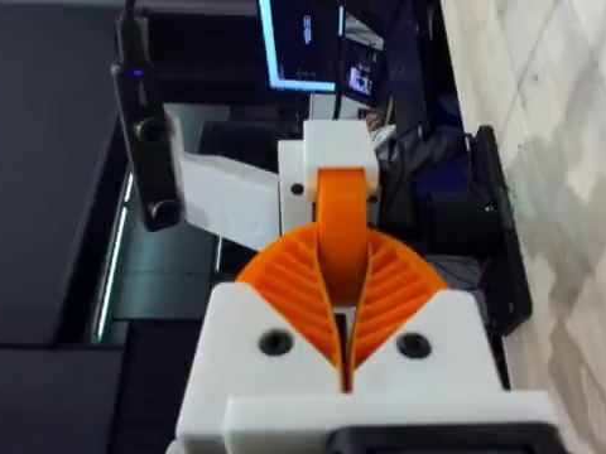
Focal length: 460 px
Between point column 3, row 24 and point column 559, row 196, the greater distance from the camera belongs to point column 3, row 24.
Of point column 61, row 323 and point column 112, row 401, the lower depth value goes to point column 112, row 401.
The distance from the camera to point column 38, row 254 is 6.0 feet.
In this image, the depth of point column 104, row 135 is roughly 7.0 feet.
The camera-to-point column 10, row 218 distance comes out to 6.2 feet.
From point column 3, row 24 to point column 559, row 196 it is 9.2 feet.
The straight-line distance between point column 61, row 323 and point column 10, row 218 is 1.7 feet.
